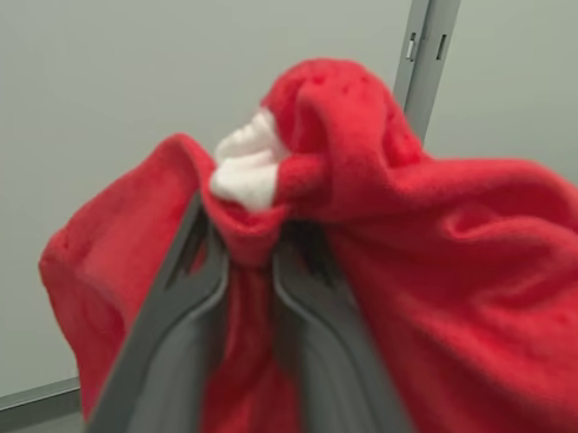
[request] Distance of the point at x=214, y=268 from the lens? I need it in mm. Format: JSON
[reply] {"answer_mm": 81}
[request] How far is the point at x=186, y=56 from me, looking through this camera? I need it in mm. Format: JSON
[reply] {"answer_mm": 582}
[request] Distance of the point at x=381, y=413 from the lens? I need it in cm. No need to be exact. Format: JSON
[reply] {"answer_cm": 7}
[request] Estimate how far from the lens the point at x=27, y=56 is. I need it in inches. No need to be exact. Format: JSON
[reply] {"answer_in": 19}
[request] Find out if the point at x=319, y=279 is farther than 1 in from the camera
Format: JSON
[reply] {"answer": true}
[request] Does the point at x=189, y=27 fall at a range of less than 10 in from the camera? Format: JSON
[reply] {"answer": false}
